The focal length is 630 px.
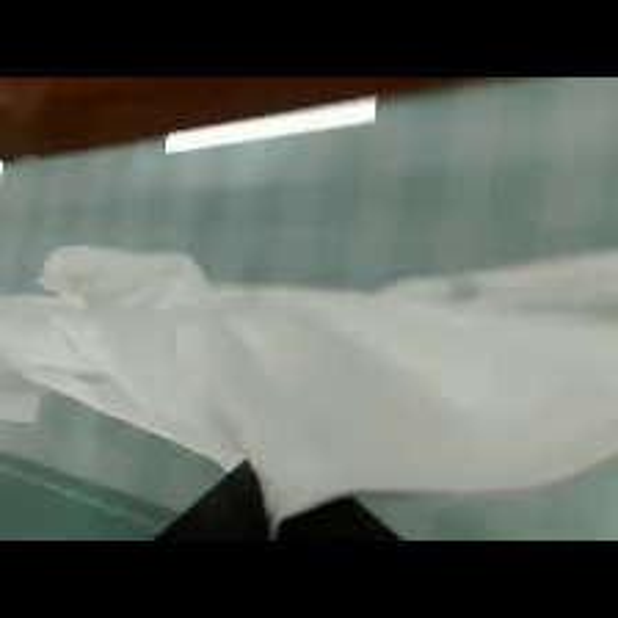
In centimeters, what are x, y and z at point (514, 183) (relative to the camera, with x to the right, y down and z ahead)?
(17.7, -11.6, 45.6)

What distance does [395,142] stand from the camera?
515 millimetres

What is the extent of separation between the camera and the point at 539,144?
0.45 metres

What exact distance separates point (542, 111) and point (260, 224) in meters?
0.25

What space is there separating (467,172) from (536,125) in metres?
0.06

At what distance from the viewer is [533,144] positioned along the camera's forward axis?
449 mm

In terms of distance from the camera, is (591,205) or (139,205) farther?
(139,205)

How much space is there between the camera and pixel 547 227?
0.44 m

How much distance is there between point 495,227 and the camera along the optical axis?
463 mm

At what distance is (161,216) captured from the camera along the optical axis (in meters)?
0.67

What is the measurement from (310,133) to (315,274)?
12.9 cm

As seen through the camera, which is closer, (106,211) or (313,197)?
(313,197)

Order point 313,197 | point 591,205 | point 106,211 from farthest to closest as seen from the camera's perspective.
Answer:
point 106,211
point 313,197
point 591,205

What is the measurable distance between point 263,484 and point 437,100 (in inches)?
16.49

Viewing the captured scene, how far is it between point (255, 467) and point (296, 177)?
0.44m

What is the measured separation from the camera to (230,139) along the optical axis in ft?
2.06

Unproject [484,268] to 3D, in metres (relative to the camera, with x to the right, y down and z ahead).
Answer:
(0.158, -0.055, 0.464)

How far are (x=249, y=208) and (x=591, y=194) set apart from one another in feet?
0.97

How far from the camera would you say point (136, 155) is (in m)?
0.71

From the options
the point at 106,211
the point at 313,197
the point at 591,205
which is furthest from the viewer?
the point at 106,211

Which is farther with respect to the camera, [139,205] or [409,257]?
[139,205]

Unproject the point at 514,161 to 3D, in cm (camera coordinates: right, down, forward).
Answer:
(17.7, -13.2, 45.7)

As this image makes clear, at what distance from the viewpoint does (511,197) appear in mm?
457
